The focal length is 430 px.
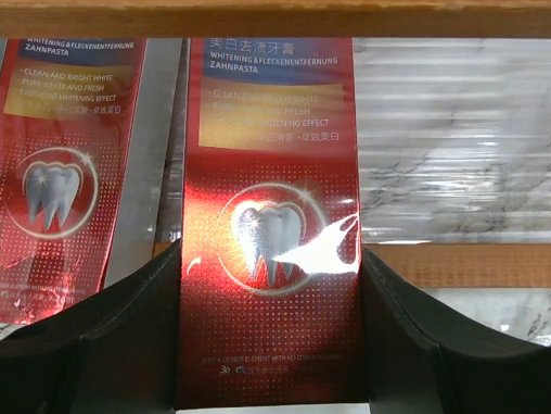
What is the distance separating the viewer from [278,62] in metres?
0.14

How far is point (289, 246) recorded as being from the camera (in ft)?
0.41

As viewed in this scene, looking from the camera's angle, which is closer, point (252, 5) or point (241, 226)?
point (252, 5)

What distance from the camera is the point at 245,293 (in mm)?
121

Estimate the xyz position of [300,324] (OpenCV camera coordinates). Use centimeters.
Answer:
(0.7, 3.3, 11.9)

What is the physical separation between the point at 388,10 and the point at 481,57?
0.20 m

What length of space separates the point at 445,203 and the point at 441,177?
14mm

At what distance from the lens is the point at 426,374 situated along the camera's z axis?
6.7cm

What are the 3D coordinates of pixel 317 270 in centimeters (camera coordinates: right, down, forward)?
(1.2, 1.8, 12.3)

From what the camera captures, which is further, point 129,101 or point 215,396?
point 129,101

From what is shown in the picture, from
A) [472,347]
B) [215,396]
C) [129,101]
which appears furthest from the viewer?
[129,101]

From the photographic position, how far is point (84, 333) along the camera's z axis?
79mm

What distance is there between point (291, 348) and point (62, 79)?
0.13m

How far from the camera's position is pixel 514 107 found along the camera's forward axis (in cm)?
22.1

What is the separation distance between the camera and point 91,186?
6.29 inches

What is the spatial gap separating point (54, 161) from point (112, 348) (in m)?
0.11

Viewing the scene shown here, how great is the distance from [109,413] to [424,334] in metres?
0.06

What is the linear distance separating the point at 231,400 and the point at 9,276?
9.6 centimetres

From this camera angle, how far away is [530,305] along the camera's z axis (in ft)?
0.67

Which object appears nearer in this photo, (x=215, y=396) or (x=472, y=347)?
(x=472, y=347)

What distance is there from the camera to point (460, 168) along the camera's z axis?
21.6cm

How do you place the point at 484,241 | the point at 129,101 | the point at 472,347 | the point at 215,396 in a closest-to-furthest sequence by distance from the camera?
the point at 472,347 < the point at 215,396 < the point at 129,101 < the point at 484,241

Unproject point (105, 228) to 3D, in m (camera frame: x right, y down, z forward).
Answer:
(-0.061, 0.008, 0.155)
